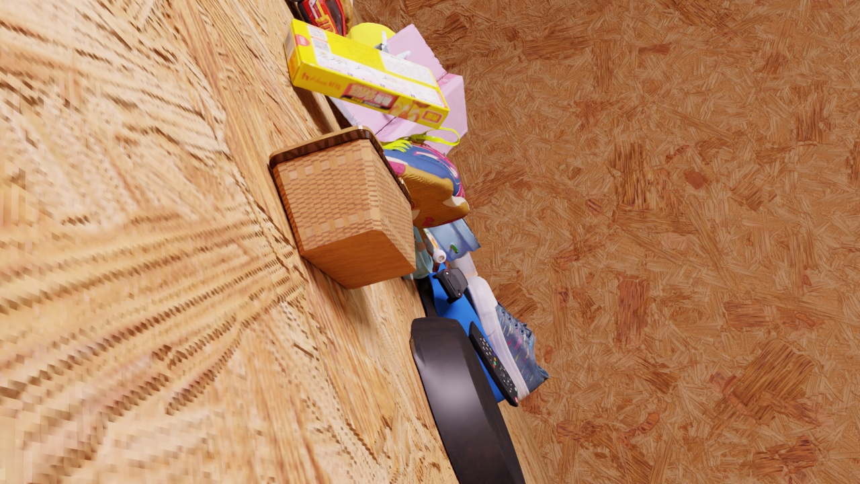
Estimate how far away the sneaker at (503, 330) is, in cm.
97.6
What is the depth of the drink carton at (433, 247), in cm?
80.2
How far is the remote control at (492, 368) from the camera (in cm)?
77.8
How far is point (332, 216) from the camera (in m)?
0.356
